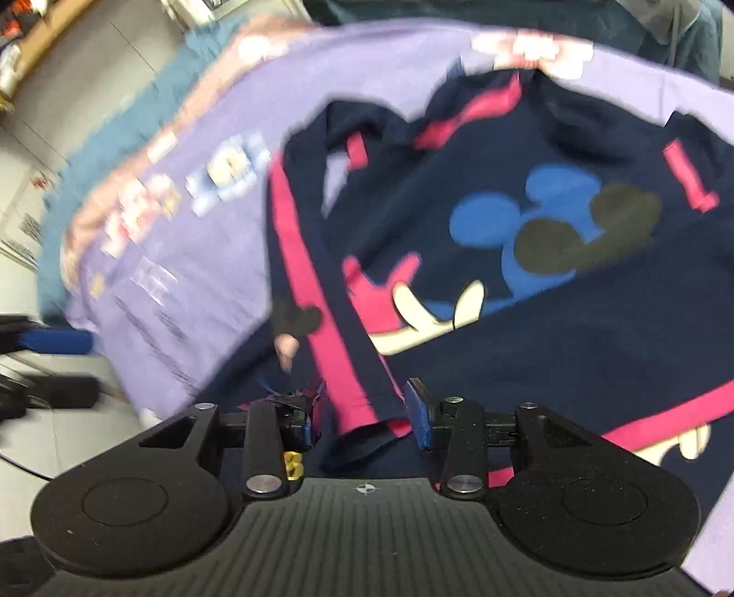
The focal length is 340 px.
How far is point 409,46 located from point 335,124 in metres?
0.185

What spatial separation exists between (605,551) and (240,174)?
0.403 meters

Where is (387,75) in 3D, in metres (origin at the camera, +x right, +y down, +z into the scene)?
(0.018, -0.268, 0.330)

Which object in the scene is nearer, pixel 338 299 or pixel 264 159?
pixel 338 299

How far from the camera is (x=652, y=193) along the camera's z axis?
0.553ft

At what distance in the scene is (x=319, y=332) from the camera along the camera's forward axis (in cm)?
21.3

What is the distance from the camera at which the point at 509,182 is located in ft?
0.706

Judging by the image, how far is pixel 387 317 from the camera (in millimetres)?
208

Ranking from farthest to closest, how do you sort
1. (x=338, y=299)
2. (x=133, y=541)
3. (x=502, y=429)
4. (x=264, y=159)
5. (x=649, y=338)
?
(x=264, y=159) → (x=338, y=299) → (x=649, y=338) → (x=502, y=429) → (x=133, y=541)

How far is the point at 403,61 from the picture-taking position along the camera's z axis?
33.2 cm

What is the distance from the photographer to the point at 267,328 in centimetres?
23.0

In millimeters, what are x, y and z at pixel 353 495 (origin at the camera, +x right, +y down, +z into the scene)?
(-3, 34, 54)

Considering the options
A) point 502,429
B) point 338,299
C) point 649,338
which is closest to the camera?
point 502,429

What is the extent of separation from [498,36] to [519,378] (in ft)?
1.317

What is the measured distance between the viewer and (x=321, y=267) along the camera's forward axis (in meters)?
0.237

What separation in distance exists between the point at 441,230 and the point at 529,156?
0.306 feet

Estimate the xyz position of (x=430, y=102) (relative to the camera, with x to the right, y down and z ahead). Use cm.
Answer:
(5.2, -18.3, 26.2)

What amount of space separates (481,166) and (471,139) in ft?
0.089

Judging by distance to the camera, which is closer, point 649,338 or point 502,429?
point 502,429

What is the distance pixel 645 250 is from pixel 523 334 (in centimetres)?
10.1

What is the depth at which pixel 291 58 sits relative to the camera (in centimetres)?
43.6

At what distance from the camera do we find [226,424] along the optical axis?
0.276 feet

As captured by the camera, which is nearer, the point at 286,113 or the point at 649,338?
the point at 649,338
